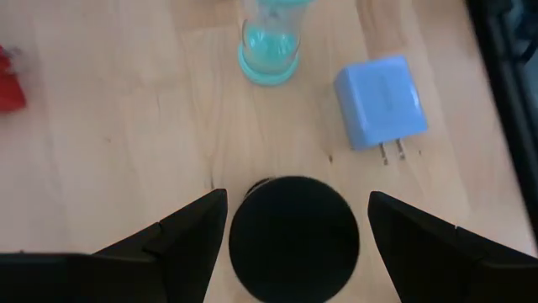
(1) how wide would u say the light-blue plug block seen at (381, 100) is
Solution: 0.049 meters
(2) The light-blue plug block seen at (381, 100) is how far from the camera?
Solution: 0.173 meters
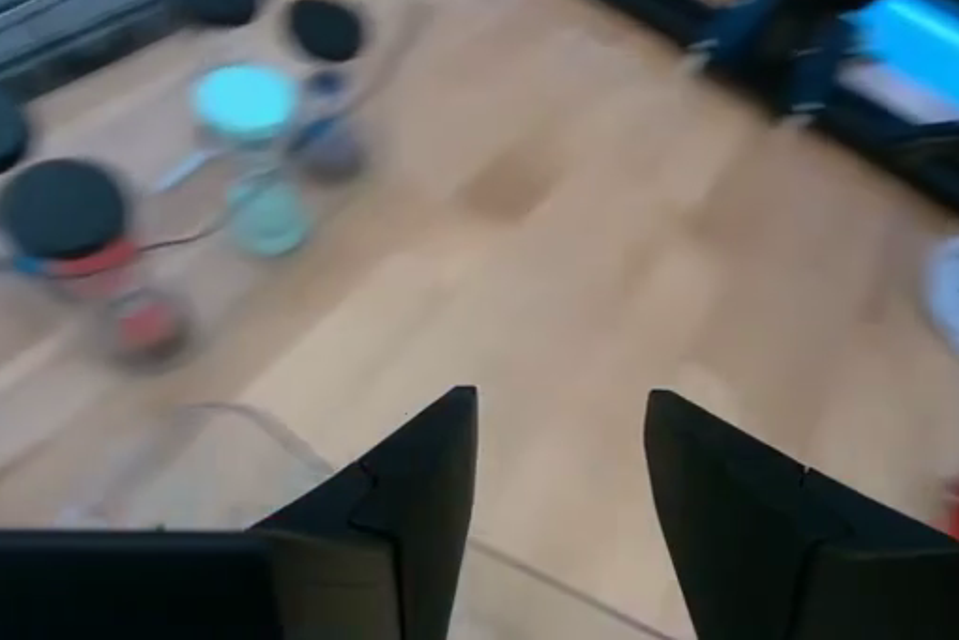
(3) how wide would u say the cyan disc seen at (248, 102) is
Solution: 0.045 meters
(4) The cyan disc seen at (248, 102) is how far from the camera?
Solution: 0.285 meters
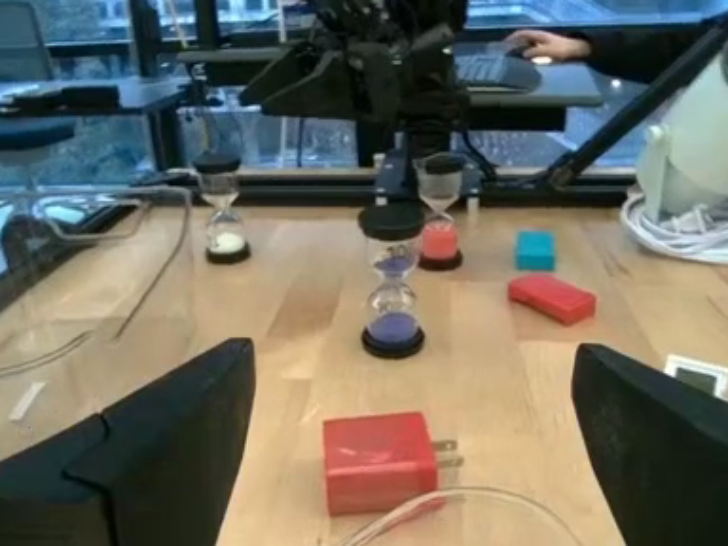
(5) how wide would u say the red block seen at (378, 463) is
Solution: 0.054 meters
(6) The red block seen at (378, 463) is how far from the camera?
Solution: 0.300 meters
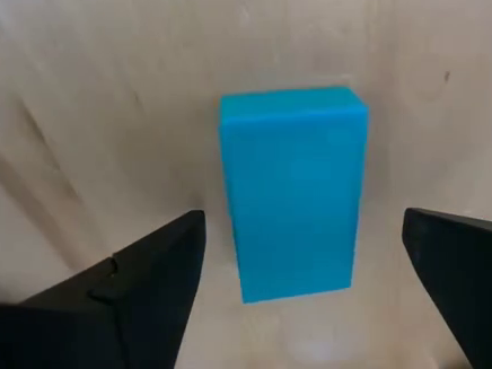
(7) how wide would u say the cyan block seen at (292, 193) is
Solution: 0.034 meters
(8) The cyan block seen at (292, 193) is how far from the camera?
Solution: 0.092 meters
